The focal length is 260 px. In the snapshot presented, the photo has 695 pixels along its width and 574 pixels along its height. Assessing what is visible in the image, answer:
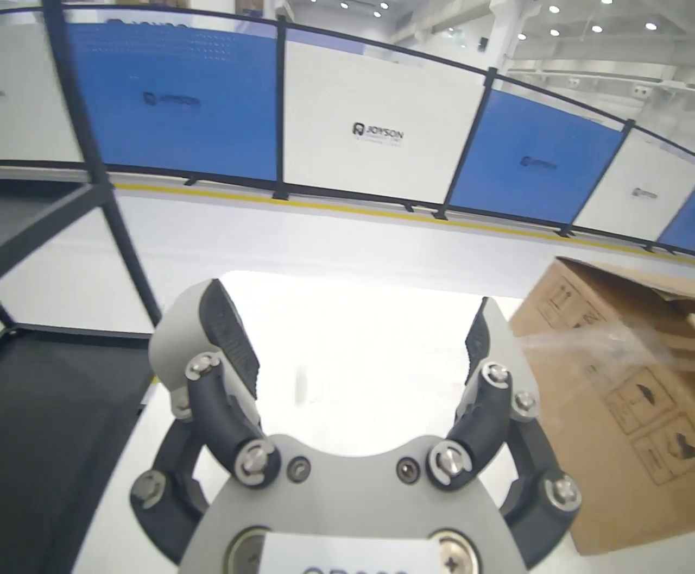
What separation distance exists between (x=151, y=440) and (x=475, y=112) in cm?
263.6

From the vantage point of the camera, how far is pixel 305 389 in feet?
0.95

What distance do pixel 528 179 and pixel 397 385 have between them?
2862 millimetres

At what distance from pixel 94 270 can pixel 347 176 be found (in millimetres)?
1824

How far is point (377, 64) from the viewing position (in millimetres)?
1759

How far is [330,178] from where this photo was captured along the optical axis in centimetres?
222.2

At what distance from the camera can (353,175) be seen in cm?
223.4

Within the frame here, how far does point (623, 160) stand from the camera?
2292mm

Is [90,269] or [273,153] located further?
[273,153]

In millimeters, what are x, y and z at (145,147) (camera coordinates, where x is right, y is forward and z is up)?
(-1581, 1863, 1061)

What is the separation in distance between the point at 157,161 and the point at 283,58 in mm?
1228

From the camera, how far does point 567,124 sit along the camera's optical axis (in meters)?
2.09

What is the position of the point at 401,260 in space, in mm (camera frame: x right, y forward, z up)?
(330, 1814, 187)

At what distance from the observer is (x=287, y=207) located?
7.045ft

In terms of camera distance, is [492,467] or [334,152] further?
[334,152]

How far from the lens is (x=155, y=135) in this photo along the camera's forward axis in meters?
1.82

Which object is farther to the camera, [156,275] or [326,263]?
[326,263]
